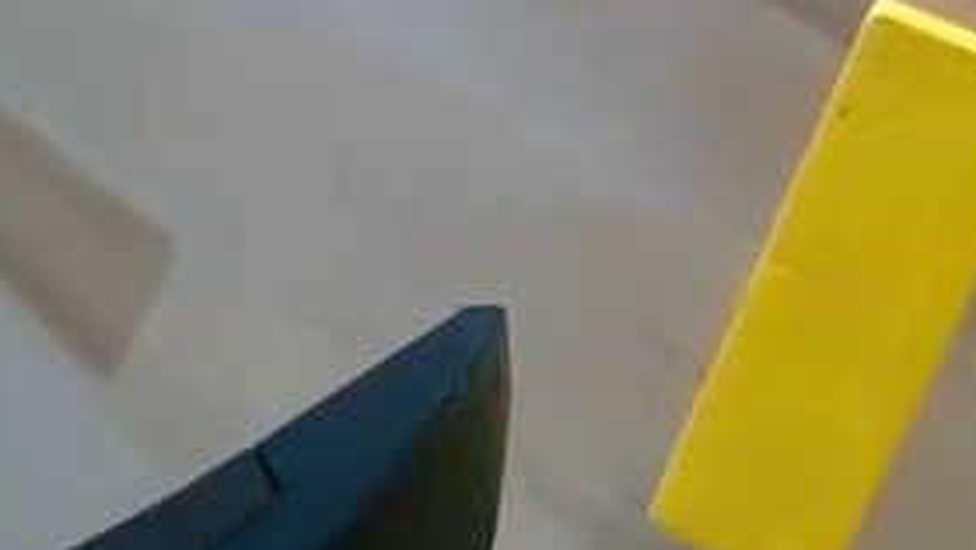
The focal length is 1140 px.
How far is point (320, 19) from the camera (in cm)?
16.6
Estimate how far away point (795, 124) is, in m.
0.150
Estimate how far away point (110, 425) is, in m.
0.194
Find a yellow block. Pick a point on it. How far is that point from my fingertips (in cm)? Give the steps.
Where the fingertips would meet: pixel (767, 351), depth ~ 10.9 cm
Yellow block: pixel (942, 113), depth ~ 13.1 cm
Ahead = object depth - fingertip depth = 13.1 - 10.9 = 2.2 cm
Right of the fingertips ~ 2.2 cm
Down from the fingertips ~ -2.4 cm
Straight-line distance = sqrt(ahead**2 + right**2 + down**2) = sqrt(2.2**2 + 2.2**2 + (-2.4)**2) = 3.9 cm
